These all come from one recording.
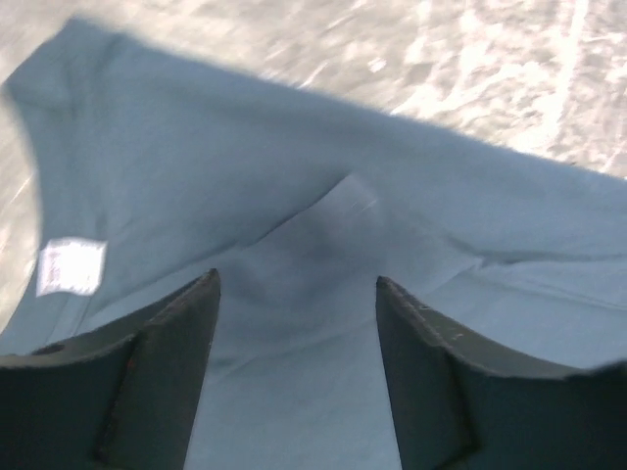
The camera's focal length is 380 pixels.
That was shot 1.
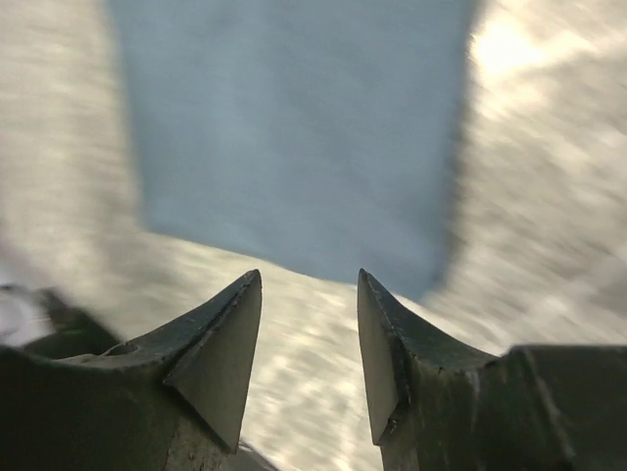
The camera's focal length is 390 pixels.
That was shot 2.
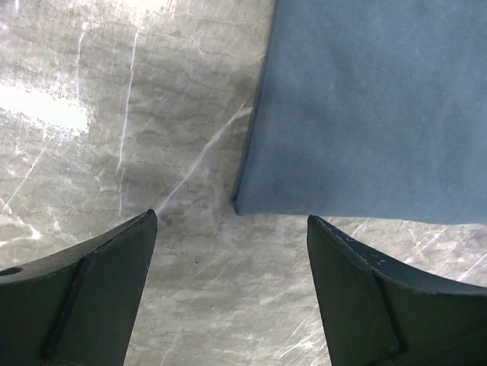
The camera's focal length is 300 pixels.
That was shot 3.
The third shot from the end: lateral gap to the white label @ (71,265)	128 millimetres left
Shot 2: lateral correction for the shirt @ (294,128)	left
